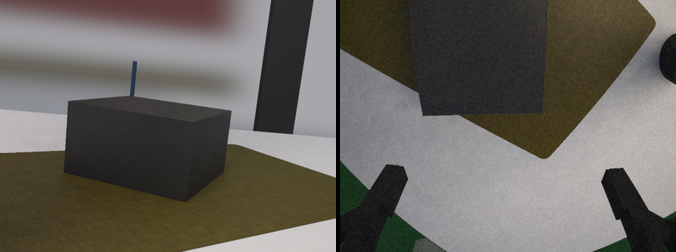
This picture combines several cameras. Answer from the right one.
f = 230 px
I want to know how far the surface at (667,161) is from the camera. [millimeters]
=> 426 millimeters
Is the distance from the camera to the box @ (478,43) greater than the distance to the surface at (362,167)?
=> no
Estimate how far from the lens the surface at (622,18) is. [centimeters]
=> 27.8 centimeters
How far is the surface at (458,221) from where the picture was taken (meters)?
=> 0.495 meters
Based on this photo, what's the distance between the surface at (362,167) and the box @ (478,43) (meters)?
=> 0.381 meters
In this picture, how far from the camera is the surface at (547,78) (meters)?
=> 0.326 meters
